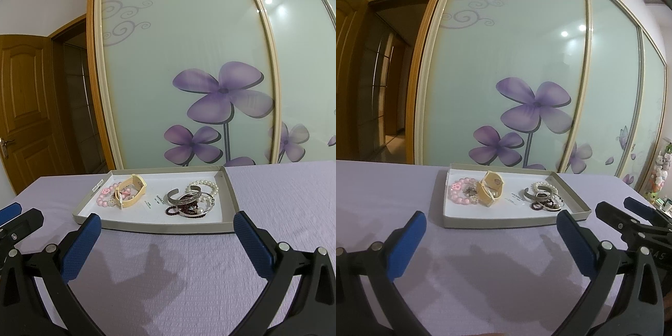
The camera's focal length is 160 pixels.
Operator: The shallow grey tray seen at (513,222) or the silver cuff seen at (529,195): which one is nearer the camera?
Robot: The shallow grey tray sits closer.
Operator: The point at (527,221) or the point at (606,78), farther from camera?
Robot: That's the point at (606,78).
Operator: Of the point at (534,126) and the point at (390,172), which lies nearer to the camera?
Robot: The closer one is the point at (390,172).
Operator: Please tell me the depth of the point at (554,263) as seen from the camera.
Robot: I'd estimate 19.9 centimetres.
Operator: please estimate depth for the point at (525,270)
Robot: Somewhere near 18.3 centimetres.
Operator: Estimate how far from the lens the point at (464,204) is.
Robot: The depth is 28.4 centimetres.
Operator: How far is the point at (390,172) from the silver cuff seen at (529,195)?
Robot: My estimate is 34.0 centimetres.
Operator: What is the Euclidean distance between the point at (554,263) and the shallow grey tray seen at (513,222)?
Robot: About 9.5 centimetres, straight-line.
